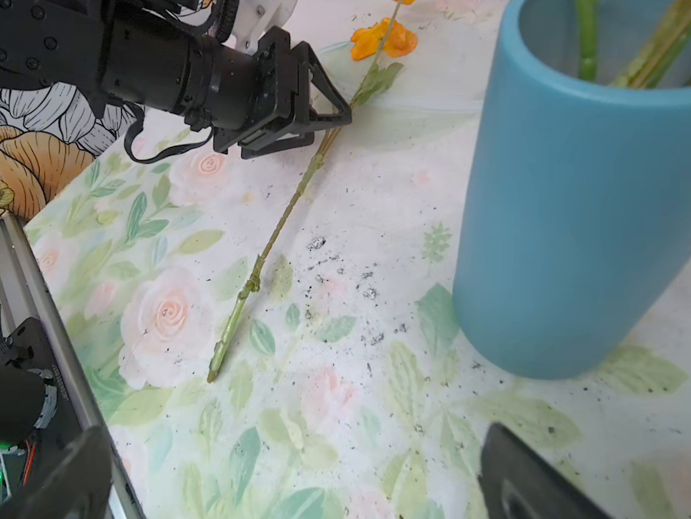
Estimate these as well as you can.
(1) The pink flower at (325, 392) narrower than 2cm? Return a boolean.
Solution: False
(2) Which direction, right or left, would a robot push the blue vase to get it to the pink flower?
Solution: left
(3) To get the pink flower onto the blue vase, is the required image direction down or up?
Solution: up
